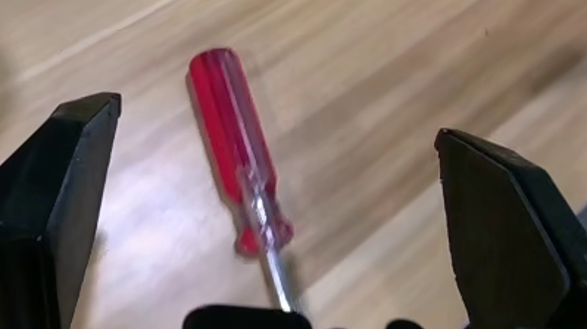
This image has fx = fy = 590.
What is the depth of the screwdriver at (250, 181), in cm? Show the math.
True span ≈ 2.2 cm
Edges: (222, 190), (276, 175)
Span in the image = √((276 - 222)² + (190 - 175)²) = 56 px
Depth = focal length · true span / span in the image = 590 · 2.2 / 56 = 23.2 cm
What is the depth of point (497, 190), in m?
0.099
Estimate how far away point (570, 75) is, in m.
0.268
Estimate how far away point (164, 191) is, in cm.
23.0
